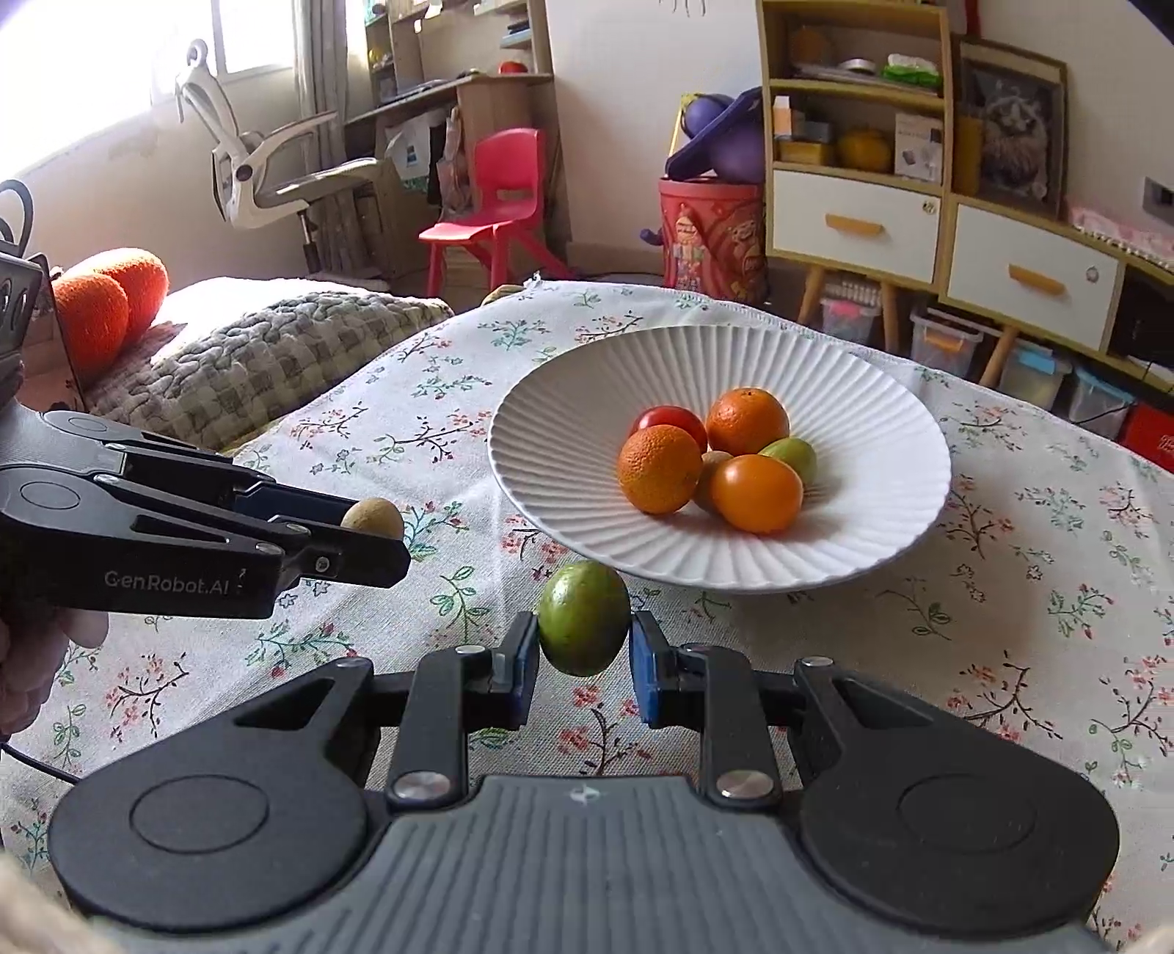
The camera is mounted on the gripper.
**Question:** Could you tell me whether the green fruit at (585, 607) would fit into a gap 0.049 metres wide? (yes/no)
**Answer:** Yes

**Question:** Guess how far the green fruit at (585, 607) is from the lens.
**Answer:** 12.9 centimetres

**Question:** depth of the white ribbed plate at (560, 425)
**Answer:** 26.5 centimetres

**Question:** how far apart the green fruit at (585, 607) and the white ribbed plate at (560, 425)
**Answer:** 15.0 centimetres

